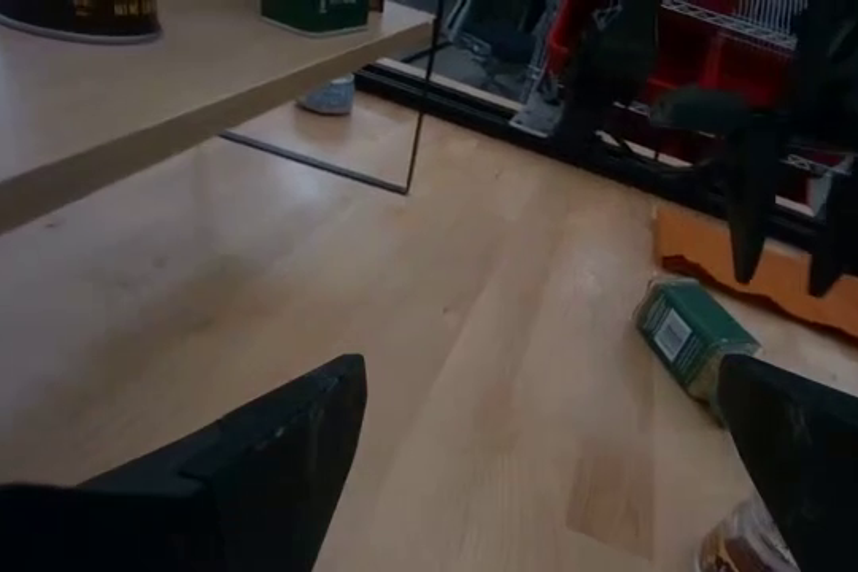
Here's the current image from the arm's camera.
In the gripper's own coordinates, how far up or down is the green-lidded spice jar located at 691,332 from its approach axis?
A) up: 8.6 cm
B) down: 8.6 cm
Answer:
B
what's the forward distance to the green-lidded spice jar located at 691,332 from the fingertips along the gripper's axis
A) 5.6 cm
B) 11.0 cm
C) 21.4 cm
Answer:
C
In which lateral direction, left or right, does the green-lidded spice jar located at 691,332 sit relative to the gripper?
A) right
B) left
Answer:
A
